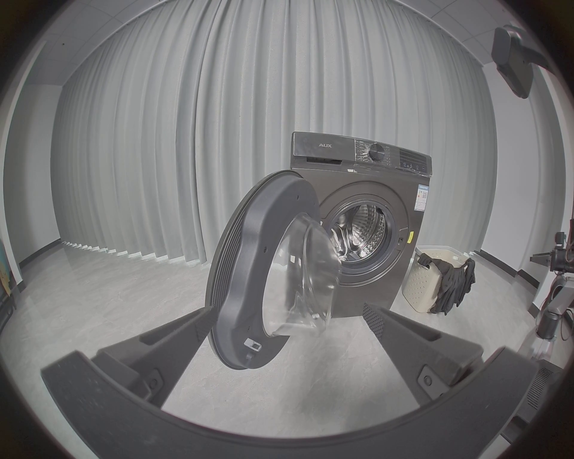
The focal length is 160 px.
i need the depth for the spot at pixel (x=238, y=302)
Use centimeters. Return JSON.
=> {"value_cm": 18.0}
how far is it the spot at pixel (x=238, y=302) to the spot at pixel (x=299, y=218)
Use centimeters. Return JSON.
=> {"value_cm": 18.1}
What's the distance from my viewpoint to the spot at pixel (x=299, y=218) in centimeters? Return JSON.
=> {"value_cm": 29.4}
